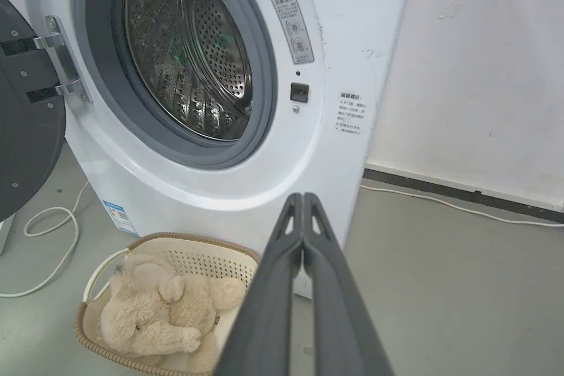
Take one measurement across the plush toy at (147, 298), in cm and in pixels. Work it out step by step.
Physical size ≈ 16.5 cm
Edge pixels: (144, 255), (153, 355)
Size in pixels = √((153 − 144)² + (355 − 255)²) = 100 px
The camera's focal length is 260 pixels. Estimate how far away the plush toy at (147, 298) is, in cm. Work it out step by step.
Distance from the camera = focal length × physical size / size in pixels = 260 × 16.5 / 100 = 42.9 cm
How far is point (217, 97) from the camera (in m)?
0.469
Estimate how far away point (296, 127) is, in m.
0.346
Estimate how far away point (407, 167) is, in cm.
88.2
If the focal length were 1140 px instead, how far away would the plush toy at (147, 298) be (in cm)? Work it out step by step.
Distance from the camera = focal length × physical size / size in pixels = 1140 × 16.5 / 100 = 188.1 cm
